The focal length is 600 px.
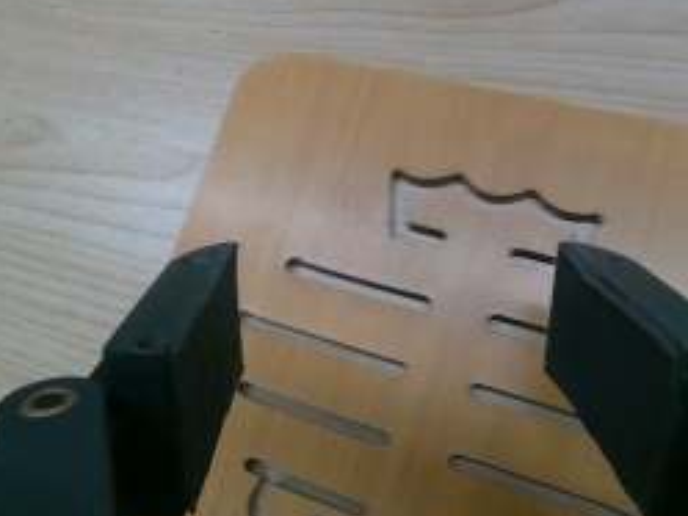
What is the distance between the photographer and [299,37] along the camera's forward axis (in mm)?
158

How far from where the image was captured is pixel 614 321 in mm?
79

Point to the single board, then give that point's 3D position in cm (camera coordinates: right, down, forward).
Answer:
[537, 155], at (4.4, -2.3, 13.6)

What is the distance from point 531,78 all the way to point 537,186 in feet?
0.090

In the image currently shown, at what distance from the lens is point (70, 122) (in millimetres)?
168

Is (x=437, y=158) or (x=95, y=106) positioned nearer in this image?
(x=437, y=158)

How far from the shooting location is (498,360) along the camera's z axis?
0.423 feet

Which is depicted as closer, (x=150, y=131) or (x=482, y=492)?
(x=482, y=492)

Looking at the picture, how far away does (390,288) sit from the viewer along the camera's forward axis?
0.452ft

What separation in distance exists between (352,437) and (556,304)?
57mm

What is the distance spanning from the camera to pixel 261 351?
0.461 feet

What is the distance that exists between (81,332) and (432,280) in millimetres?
89

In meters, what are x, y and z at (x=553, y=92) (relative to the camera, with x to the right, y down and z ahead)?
(0.049, -0.039, 0.140)

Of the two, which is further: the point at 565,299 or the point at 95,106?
the point at 95,106

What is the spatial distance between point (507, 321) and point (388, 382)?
0.029 m

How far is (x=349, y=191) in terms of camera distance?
145 mm

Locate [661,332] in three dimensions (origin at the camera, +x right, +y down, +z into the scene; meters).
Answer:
(0.038, 0.009, 0.071)

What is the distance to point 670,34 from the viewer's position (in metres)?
0.136
